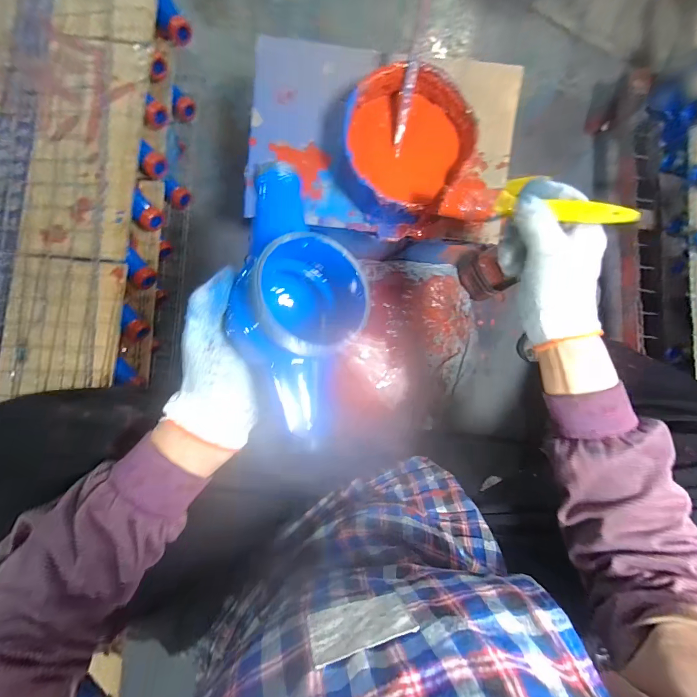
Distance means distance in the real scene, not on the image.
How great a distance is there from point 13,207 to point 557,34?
1154 mm

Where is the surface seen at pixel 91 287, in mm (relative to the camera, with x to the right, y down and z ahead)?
(-386, -92, 514)

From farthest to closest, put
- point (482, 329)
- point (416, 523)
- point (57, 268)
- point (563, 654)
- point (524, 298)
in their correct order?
1. point (482, 329)
2. point (57, 268)
3. point (416, 523)
4. point (524, 298)
5. point (563, 654)

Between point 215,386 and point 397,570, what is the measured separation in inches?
8.22

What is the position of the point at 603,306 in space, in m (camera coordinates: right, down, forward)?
(0.550, -0.092, 0.741)

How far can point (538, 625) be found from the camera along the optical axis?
0.627 ft

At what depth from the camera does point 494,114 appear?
1.646 ft

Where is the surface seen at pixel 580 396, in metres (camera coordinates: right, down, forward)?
(0.200, 0.041, 0.295)

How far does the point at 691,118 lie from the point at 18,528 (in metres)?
0.957

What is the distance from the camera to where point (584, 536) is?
30.0cm

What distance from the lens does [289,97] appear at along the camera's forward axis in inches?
19.15

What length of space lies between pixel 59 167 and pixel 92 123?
8.5 cm

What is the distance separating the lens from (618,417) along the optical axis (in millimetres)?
283

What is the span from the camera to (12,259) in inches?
20.47

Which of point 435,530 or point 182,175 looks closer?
point 435,530

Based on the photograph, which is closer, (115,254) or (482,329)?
(115,254)

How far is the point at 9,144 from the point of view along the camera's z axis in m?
0.520

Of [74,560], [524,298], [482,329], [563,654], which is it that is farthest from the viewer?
[482,329]

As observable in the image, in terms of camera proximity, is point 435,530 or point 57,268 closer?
point 435,530

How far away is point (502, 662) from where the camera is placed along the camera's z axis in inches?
6.51

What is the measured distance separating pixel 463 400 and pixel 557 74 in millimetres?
791

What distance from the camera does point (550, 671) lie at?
0.548ft

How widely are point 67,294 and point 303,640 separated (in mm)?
566
